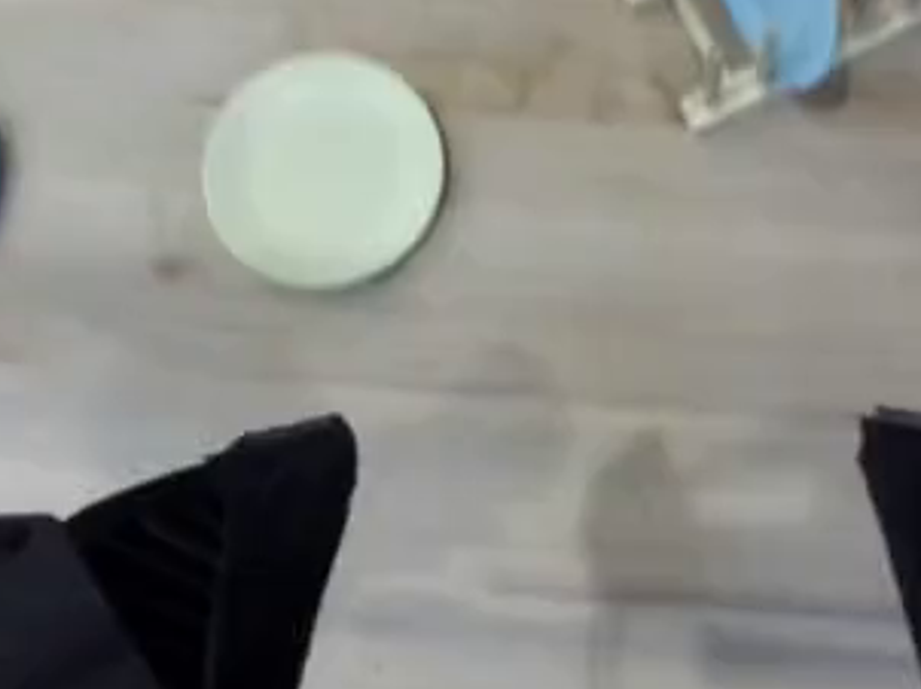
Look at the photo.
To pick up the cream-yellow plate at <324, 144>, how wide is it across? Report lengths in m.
0.115 metres
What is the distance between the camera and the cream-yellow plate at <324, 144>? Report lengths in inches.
Its depth is about 21.0 inches.
